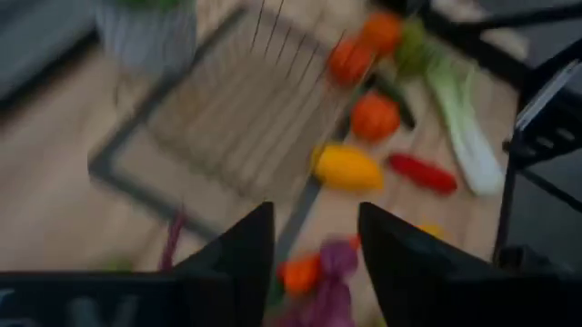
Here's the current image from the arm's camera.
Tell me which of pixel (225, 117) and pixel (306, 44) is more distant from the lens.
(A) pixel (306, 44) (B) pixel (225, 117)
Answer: A
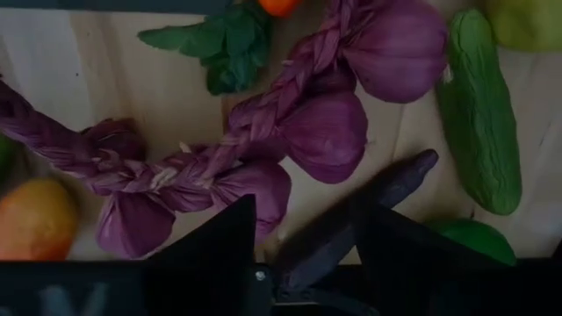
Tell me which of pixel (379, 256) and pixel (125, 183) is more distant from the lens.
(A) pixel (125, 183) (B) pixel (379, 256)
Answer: A
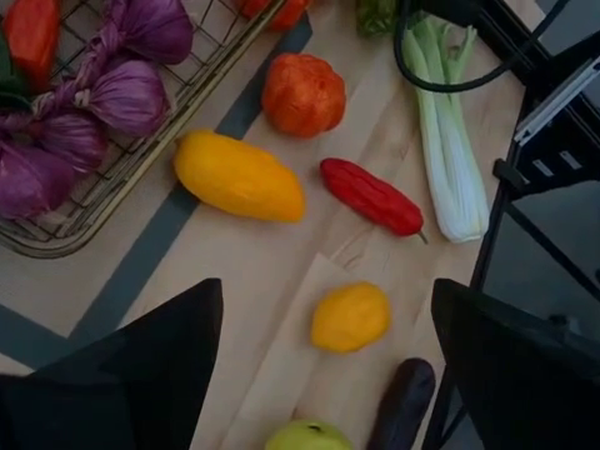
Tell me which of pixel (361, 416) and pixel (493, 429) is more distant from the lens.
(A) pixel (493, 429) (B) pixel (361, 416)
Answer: B
